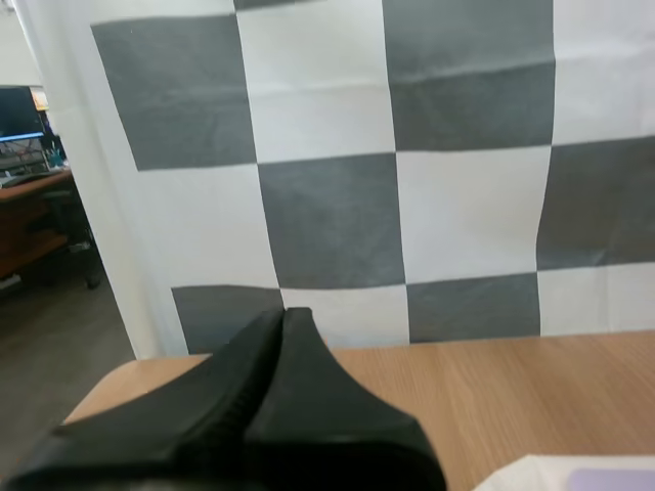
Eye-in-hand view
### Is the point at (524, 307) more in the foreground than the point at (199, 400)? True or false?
false

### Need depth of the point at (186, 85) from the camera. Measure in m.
0.419 m

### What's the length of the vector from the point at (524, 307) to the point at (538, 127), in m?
0.209 m

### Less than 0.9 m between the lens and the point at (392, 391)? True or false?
true

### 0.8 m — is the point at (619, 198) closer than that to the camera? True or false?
true

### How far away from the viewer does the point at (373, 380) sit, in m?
0.437 m

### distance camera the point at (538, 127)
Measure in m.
0.392 m

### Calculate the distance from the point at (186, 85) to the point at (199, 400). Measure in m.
0.424 m

